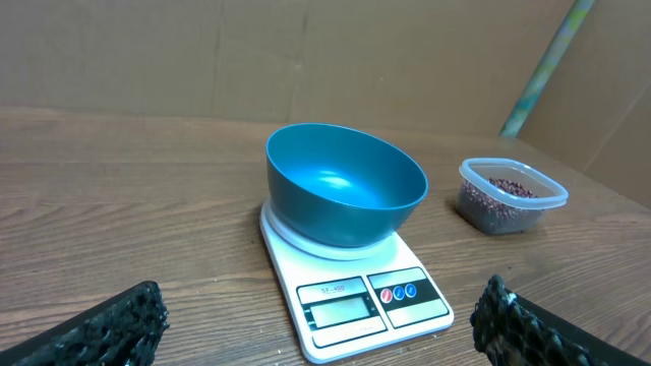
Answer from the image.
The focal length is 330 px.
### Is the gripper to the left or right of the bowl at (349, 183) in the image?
left

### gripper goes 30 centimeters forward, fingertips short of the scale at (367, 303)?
Nope.

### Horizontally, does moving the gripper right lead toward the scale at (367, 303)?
Yep.

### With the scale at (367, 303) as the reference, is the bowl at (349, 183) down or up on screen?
up

